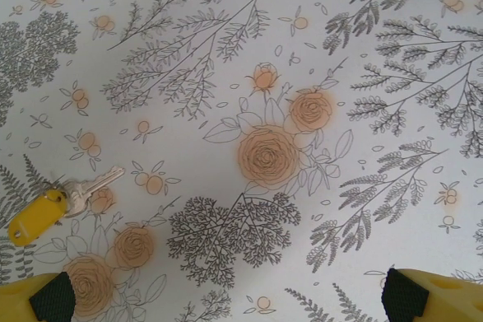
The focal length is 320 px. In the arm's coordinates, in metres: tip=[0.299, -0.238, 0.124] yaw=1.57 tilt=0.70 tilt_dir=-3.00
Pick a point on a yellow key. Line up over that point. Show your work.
Yellow key: at (48, 207)
Where the gripper would land: (249, 264)
Gap right in the image ≈ -0.135 m
Gap up in the image ≈ 0.038 m
Image right, in the arm's axes = (cos(yaw), sin(yaw)) = (cos(1.57), sin(1.57)) = (0.001, 1.000)
Image up, in the arm's axes = (-sin(yaw), cos(yaw)) = (-1.000, 0.001)
Move = gap right × image right + gap up × image up = -0.135 × (0.001, 1.000) + 0.038 × (-1.000, 0.001) = (-0.038, -0.135) m
Target = tip + move = (0.299, -0.238) + (-0.038, -0.135) = (0.261, -0.373) m
Length of the move = √((-0.038)² + (-0.135)²) = 0.140 m
Lined up to begin with (within 0.02 m)? 0.140 ≥ 0.02, so no
